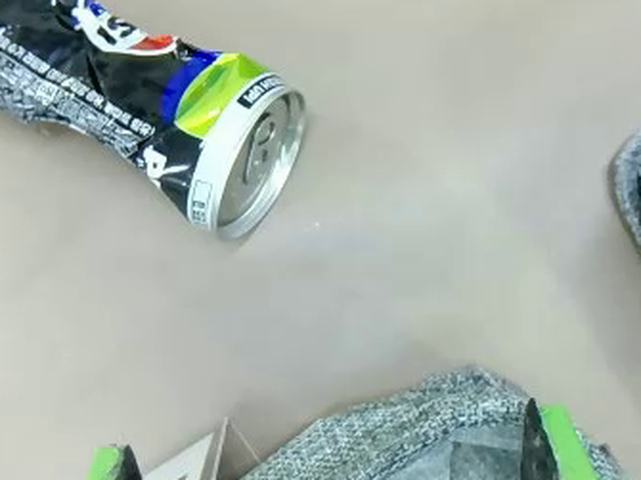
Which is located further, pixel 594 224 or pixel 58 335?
pixel 58 335

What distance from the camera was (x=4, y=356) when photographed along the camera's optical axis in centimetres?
25.7

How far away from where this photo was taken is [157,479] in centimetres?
22.8

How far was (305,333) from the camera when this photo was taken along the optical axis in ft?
0.795

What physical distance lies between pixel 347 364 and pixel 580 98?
0.128m

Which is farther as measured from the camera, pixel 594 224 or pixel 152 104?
pixel 594 224

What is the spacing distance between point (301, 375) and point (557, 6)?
16.7 cm

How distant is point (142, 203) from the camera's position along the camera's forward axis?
0.841 ft

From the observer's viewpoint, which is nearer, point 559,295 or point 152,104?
point 152,104

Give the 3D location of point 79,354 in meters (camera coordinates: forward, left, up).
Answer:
(0.253, 0.092, -0.044)

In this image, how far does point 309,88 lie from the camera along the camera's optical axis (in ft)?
0.830

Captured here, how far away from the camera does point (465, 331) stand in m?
0.235

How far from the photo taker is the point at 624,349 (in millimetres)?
227

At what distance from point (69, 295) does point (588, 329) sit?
0.192 m

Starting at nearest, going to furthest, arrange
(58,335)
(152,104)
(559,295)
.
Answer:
(152,104), (559,295), (58,335)

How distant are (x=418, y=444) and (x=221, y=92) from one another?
114 mm

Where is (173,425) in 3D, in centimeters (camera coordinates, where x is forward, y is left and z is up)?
(24.5, 5.4, -6.8)

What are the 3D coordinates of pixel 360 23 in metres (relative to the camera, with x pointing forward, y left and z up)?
(0.253, -0.015, 0.081)

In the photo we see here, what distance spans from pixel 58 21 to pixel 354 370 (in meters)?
0.157

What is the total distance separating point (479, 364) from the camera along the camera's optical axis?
0.233 metres

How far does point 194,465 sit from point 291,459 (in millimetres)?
38

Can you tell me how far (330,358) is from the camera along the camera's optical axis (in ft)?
0.788

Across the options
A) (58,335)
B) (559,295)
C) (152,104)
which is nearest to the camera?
(152,104)
